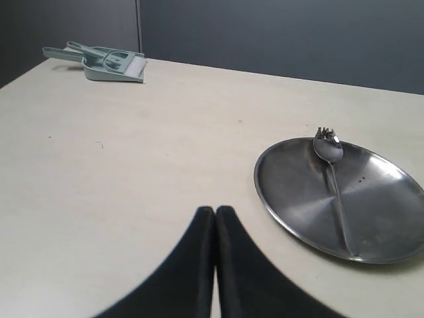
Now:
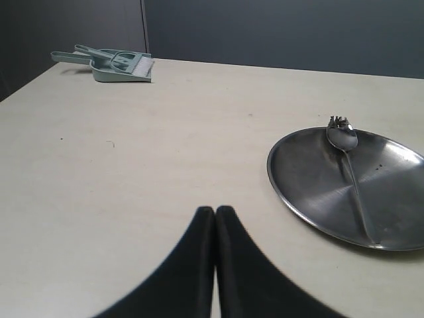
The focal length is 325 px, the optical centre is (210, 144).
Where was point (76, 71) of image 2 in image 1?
[67, 68]
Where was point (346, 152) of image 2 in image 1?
[331, 164]
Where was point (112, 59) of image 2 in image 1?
[104, 57]
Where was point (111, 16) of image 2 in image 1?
[106, 13]
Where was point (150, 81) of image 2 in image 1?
[142, 81]
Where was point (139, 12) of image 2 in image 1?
[134, 10]
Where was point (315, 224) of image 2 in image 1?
[298, 235]
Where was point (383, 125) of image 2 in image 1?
[368, 138]
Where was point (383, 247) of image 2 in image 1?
[361, 259]
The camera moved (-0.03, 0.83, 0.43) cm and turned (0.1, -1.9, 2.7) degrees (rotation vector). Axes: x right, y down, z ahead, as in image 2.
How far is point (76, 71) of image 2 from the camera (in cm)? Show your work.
Same point in image 1: (67, 68)
Lens distortion: small
Without the rotation = (67, 68) rotated by (-0.1, 1.9, -2.7) degrees = (76, 76)
Disparity in y = 76 - 71 = 5 px, too small to triangulate
Depth ~ 63.4 cm
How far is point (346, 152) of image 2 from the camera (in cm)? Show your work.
Same point in image 1: (331, 164)
Lens distortion: small
Without the rotation = (331, 164) rotated by (-0.1, 1.9, -2.7) degrees = (344, 159)
Disparity in y = 159 - 152 = 7 px, too small to triangulate
Depth ~ 41.7 cm
